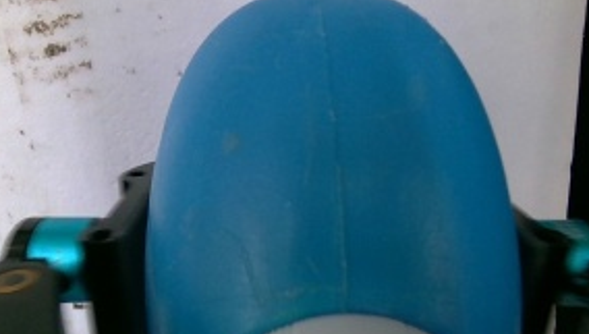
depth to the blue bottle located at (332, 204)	0.072 meters
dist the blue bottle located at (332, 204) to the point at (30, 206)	0.208 meters
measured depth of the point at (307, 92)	0.077 meters
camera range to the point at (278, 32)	0.083 meters
